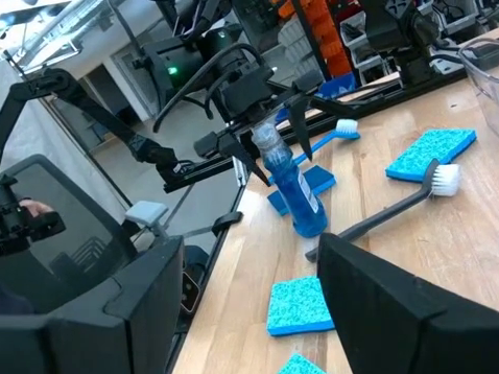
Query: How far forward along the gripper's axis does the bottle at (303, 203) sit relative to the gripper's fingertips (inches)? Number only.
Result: 12.4
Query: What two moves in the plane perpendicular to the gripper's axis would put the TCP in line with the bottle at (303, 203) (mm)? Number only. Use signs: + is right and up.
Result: 104, -116
